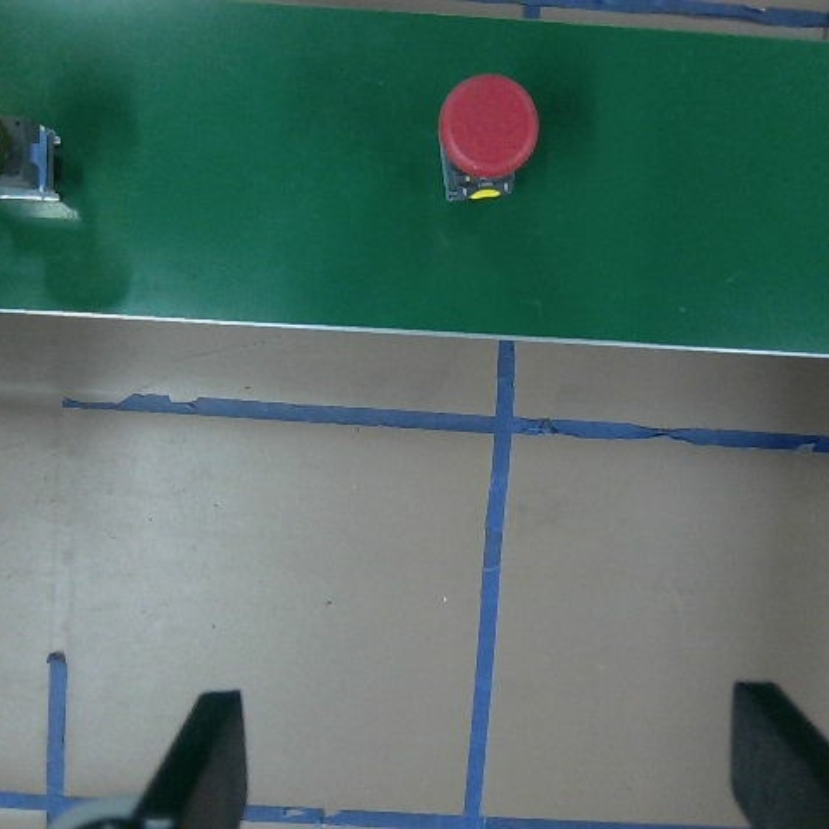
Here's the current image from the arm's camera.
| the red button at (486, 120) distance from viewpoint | 32.3 cm |
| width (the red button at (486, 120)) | 4.0 cm |
